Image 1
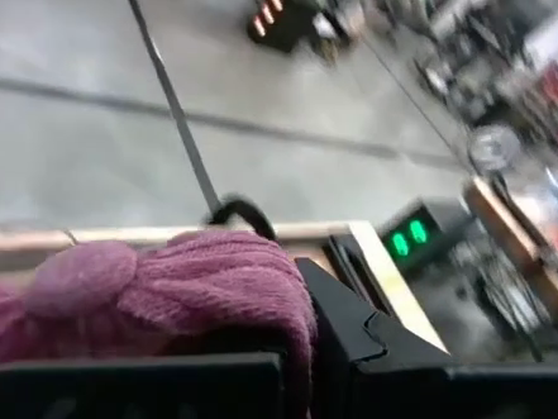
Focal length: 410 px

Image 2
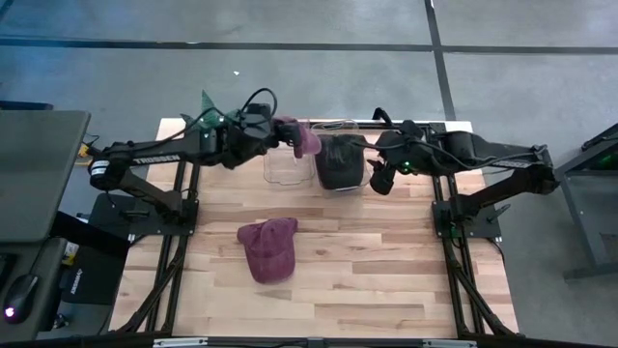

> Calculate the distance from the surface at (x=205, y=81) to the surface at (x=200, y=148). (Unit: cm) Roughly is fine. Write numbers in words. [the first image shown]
sixty-two centimetres
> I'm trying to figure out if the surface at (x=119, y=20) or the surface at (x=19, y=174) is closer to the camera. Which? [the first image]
the surface at (x=19, y=174)
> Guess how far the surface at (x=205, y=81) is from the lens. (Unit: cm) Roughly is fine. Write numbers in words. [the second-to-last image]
two hundred forty-five centimetres
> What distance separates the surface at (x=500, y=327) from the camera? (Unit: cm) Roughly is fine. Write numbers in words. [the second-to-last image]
two hundred thirty-one centimetres
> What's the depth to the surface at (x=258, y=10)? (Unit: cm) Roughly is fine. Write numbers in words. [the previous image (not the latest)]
three hundred ten centimetres
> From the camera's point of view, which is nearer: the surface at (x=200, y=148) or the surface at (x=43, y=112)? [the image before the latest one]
the surface at (x=43, y=112)
